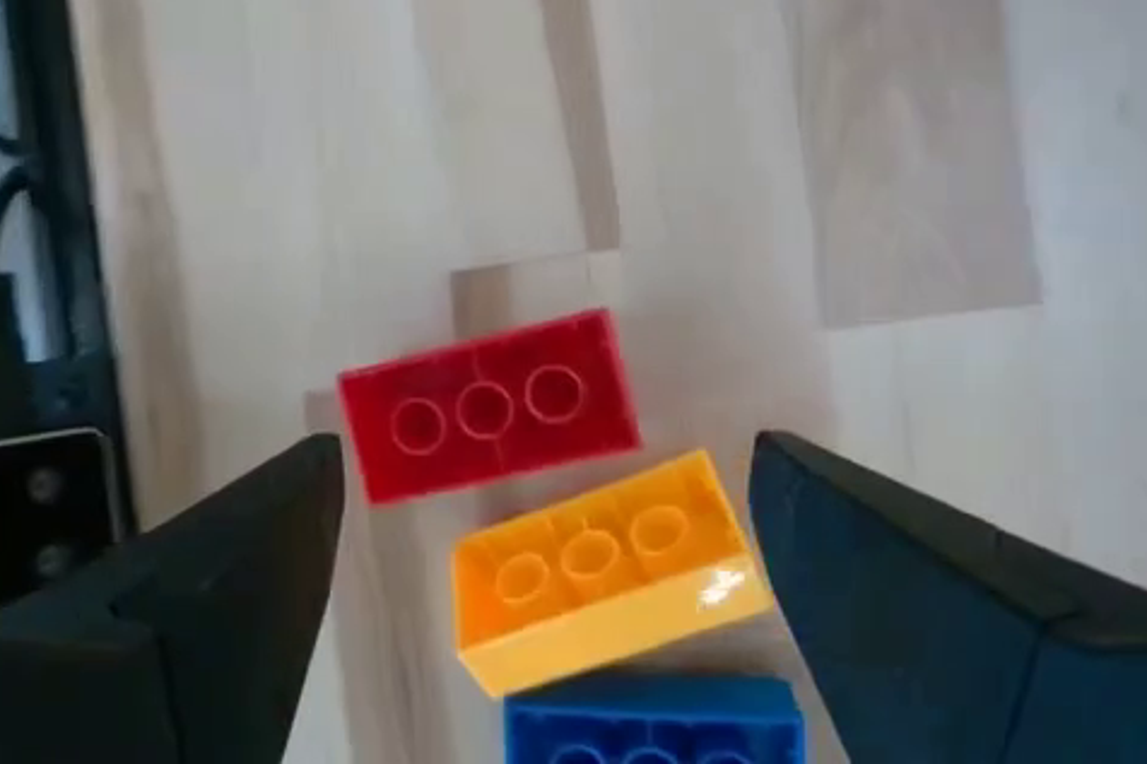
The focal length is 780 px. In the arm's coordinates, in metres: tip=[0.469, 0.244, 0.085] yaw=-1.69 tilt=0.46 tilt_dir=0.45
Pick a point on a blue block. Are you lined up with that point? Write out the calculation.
Blue block: at (606, 717)
Going straight down, the gripper lands at: (601, 428)
Error right in the picture ≈ 0.002 m
Error up in the picture ≈ -0.063 m
Picture right, in the arm's axes = (cos(yaw), sin(yaw)) = (cos(-1.69), sin(-1.69)) = (-0.119, -0.993)
Picture up, in the arm's axes = (-sin(yaw), cos(yaw)) = (0.993, -0.119)
Move = error right · picture right + error up · picture up = 0.002 · (-0.119, -0.993) + (-0.063) · (0.993, -0.119) = (-0.063, 0.006) m
Target = tip + move = (0.469, 0.244) + (-0.063, 0.006) = (0.406, 0.250) m
Length of the move = √((-0.063)² + 0.006²) = 0.063 m
Lined up (within 0.02 m)? 0.063 ≥ 0.02, so no
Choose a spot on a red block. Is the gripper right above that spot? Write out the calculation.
Red block: at (495, 406)
Going straight down, the gripper lands at: (601, 428)
Error right in the picture ≈ -0.024 m
Error up in the picture ≈ 0.004 m
Picture right, in the arm's axes = (cos(yaw), sin(yaw)) = (cos(-1.69), sin(-1.69)) = (-0.119, -0.993)
Picture up, in the arm's axes = (-sin(yaw), cos(yaw)) = (0.993, -0.119)
Move = error right · picture right + error up · picture up = -0.024 · (-0.119, -0.993) + 0.004 · (0.993, -0.119) = (0.007, 0.023) m
Target = tip + move = (0.469, 0.244) + (0.007, 0.023) = (0.476, 0.267) m
Length of the move = √(0.007² + 0.023²) = 0.024 m
Lined up (within 0.02 m)? 0.024 ≥ 0.02, so no
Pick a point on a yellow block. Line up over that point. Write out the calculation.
Yellow block: at (613, 572)
Going straight down, the gripper lands at: (601, 428)
Error right in the picture ≈ 0.004 m
Error up in the picture ≈ -0.031 m
Picture right, in the arm's axes = (cos(yaw), sin(yaw)) = (cos(-1.69), sin(-1.69)) = (-0.119, -0.993)
Picture up, in the arm's axes = (-sin(yaw), cos(yaw)) = (0.993, -0.119)
Move = error right · picture right + error up · picture up = 0.004 · (-0.119, -0.993) + (-0.031) · (0.993, -0.119) = (-0.031, 0.000) m
Target = tip + move = (0.469, 0.244) + (-0.031, 0.000) = (0.438, 0.244) m
Length of the move = √((-0.031)² + 0.000²) = 0.031 m
Lined up before the move (within 0.02 m)? 0.031 ≥ 0.02, so no
